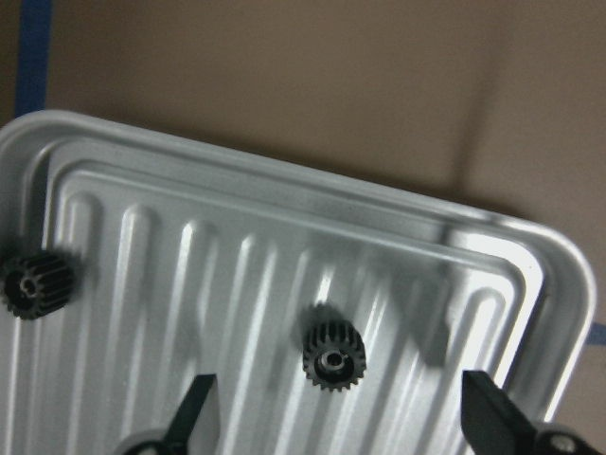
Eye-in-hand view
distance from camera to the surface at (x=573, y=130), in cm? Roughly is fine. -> 14 cm
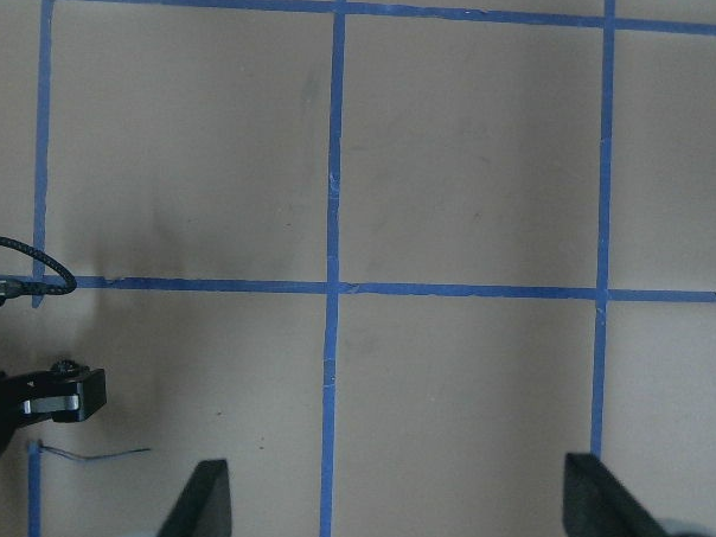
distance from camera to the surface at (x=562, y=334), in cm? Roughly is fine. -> 49 cm
